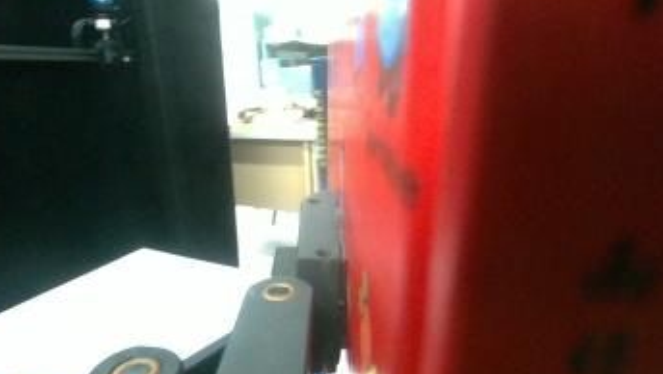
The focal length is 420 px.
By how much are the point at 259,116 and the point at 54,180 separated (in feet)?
3.009

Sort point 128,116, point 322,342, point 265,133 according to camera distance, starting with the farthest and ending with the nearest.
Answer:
point 265,133
point 128,116
point 322,342

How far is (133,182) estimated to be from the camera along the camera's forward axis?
1556mm

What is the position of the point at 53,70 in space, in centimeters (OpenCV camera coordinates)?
(-85.7, -35.9, 126.5)

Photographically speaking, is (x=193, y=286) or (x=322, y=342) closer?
(x=322, y=342)

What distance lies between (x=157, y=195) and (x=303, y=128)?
0.667 m

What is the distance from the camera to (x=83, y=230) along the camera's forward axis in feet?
4.547

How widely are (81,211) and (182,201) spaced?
348mm

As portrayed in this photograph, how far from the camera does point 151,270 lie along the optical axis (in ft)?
2.149

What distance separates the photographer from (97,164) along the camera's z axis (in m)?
1.415

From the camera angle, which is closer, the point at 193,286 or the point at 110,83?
the point at 193,286

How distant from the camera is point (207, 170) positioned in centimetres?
161.8

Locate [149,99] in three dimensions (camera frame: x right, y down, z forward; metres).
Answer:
(-0.662, -0.319, 1.508)

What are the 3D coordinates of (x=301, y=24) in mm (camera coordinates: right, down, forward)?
(-312, -1688, 4362)

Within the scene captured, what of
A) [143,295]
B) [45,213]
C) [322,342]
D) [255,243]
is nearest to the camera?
[322,342]

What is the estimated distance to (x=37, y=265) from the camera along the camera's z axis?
1.253 metres

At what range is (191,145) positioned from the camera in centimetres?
158.3

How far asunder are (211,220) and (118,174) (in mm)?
382

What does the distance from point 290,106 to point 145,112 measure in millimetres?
728

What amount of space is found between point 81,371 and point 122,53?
1238 mm

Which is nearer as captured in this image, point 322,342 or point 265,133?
point 322,342

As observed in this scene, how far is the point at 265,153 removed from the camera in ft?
6.298

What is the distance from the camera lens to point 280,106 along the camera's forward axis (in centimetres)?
205.5
